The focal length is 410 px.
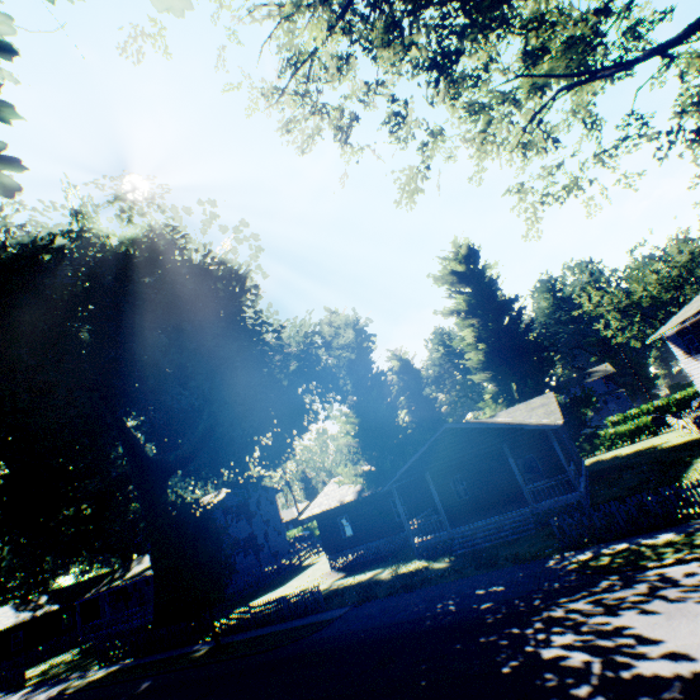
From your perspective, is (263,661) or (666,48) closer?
(666,48)

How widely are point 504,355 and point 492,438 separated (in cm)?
1763

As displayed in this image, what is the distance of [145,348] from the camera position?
24142 millimetres

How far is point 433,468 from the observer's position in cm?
2474

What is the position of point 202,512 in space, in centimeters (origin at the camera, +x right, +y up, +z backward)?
(-792, -874, -2223)

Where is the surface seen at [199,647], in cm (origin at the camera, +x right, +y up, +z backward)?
(-837, -1658, -2328)

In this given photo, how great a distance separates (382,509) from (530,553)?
15027mm

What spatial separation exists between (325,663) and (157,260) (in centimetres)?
2367

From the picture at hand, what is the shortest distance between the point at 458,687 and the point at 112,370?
2067 cm

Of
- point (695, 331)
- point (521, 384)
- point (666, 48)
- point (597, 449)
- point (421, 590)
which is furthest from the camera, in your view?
point (597, 449)

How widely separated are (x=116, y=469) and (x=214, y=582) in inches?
735

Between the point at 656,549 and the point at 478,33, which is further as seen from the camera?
the point at 656,549

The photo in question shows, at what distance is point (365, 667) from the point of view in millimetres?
12690

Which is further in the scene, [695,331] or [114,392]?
[695,331]

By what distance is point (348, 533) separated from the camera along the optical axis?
36.6 metres

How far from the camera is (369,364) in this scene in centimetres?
3589

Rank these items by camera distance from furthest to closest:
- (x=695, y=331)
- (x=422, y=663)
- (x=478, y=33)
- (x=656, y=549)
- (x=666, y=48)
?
(x=695, y=331), (x=656, y=549), (x=422, y=663), (x=478, y=33), (x=666, y=48)

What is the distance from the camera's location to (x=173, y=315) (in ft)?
80.6

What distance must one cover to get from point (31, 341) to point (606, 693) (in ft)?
88.3

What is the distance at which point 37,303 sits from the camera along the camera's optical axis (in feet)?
72.5

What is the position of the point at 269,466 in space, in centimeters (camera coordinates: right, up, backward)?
(-638, -922, -3271)

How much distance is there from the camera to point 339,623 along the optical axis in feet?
59.3

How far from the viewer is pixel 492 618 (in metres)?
12.7
